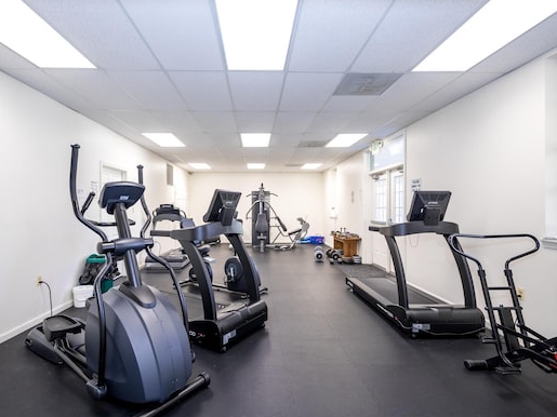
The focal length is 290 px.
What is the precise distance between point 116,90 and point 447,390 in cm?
409

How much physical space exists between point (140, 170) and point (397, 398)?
109 inches

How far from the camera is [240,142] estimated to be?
17.6 ft

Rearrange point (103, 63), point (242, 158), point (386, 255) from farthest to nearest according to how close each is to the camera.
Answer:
point (242, 158), point (386, 255), point (103, 63)

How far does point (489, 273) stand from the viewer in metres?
3.10

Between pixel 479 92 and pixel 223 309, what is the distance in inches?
144

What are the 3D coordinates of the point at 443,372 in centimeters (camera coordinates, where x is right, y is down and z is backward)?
(132, 132, -238)

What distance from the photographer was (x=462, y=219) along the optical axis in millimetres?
3532

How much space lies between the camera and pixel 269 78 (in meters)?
2.86

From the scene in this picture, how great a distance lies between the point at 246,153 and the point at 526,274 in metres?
5.10

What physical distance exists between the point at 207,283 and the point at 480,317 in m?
2.71

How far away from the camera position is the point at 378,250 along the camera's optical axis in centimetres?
605

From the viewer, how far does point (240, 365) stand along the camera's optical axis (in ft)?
7.83

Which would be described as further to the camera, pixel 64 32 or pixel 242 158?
pixel 242 158

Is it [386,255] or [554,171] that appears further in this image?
[386,255]

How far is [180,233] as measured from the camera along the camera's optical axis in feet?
8.40

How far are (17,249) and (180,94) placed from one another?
7.62 feet

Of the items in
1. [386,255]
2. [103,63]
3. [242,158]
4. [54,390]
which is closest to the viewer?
[54,390]

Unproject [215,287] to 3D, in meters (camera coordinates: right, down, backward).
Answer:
(-0.97, 1.22, -4.34)

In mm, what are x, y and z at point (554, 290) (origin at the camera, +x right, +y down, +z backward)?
(2299, 685, -2526)

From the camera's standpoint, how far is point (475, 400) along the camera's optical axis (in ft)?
6.77

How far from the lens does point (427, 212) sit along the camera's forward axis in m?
2.99
